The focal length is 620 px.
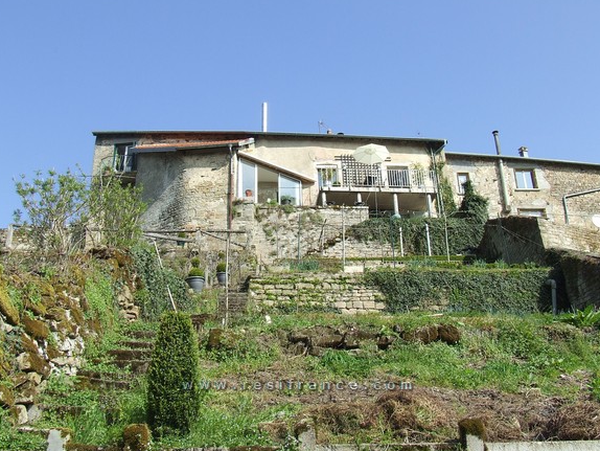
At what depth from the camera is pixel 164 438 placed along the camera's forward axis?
6974mm

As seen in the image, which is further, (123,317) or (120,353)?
(123,317)

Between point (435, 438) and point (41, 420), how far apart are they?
15.6 feet

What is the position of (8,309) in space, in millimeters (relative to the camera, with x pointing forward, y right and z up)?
(7680, -3630, -1043)

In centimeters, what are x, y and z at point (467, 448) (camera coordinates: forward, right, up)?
(674, 183, -243)

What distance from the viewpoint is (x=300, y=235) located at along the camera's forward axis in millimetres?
23408

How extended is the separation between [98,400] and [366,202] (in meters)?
20.2

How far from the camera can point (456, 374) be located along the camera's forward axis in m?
9.57

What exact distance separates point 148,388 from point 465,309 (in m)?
10.4

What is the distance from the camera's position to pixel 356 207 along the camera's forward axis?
24552mm

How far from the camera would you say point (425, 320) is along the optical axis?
12603 mm

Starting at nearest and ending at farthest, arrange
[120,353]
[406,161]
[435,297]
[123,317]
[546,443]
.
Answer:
[546,443]
[120,353]
[123,317]
[435,297]
[406,161]

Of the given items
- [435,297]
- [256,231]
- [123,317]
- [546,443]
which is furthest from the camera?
[256,231]

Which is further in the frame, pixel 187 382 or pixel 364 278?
pixel 364 278

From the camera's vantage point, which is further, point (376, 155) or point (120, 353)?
point (376, 155)

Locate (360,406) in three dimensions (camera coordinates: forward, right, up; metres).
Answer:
(7.61, 0.74, -2.23)

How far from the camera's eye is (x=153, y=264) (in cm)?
1371

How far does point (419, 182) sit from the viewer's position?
2799 cm

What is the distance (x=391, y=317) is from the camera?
43.3 feet

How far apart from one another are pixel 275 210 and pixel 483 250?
7.93 metres

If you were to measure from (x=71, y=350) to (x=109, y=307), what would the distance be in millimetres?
2194

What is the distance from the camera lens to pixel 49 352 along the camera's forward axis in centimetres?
854

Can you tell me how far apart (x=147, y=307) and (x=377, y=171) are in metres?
16.7
